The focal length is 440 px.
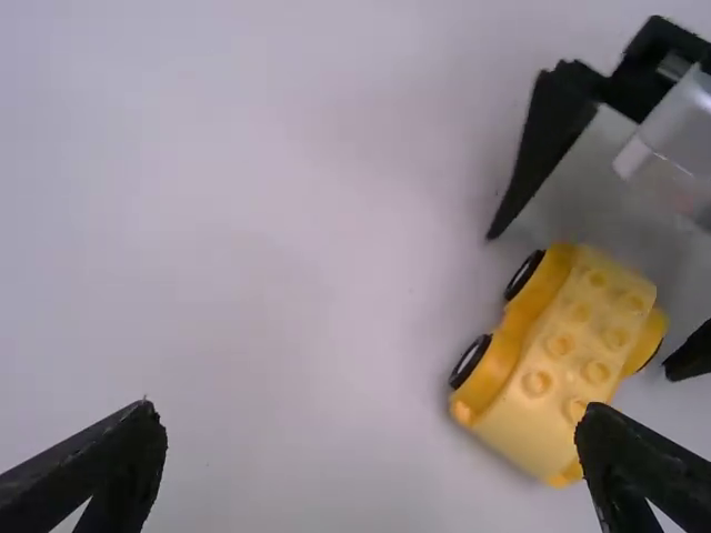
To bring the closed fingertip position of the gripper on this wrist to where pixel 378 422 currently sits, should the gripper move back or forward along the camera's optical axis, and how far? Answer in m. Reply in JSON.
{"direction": "forward", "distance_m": 0.091}

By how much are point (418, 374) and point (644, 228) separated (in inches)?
5.64

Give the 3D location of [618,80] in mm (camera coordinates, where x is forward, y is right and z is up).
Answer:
(166, 98, 73)

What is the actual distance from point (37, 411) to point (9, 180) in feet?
0.39

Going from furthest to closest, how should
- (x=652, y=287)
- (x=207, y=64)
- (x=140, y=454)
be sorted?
(x=207, y=64), (x=652, y=287), (x=140, y=454)

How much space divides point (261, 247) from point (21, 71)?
0.581ft

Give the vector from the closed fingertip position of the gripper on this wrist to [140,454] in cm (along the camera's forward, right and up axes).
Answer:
(-0.8, -4.6, -0.3)

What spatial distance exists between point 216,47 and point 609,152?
0.23 m

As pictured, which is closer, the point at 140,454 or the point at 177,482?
the point at 140,454

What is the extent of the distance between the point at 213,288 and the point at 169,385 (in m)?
0.05

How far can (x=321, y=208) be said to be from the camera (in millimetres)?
219

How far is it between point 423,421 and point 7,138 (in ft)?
0.84

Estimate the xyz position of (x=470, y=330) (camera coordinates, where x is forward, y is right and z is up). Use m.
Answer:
(0.201, 0.049, -0.028)

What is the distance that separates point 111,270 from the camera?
0.667ft

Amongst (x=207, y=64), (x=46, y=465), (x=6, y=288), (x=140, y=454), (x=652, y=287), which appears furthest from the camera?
(x=207, y=64)

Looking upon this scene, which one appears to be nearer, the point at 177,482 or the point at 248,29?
the point at 177,482

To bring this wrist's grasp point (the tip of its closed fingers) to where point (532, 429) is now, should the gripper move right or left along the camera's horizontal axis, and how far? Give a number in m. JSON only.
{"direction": "right", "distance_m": 0.059}

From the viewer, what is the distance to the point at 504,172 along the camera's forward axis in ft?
0.76

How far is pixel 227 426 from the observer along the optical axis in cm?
18.2

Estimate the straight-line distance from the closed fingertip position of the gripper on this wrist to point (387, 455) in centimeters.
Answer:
9.7

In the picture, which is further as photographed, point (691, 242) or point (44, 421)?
point (691, 242)

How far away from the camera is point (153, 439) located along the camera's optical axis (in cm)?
9.2

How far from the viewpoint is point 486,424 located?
161 mm

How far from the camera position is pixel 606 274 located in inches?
6.77

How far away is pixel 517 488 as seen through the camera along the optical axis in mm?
179

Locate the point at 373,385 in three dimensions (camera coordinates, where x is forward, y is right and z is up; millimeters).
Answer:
(191, 4, -51)

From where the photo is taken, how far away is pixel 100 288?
0.20 meters
